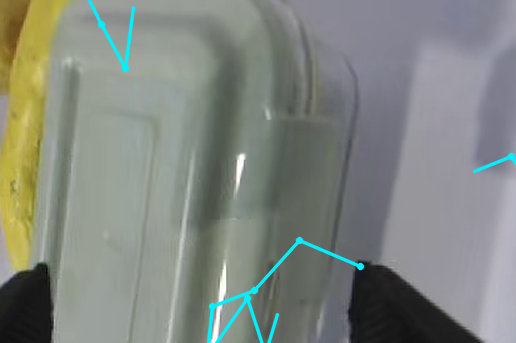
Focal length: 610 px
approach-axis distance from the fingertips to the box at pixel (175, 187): 38 millimetres
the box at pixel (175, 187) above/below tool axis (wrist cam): Up: 8 millimetres
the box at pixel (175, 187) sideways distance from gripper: Left: 5 millimetres
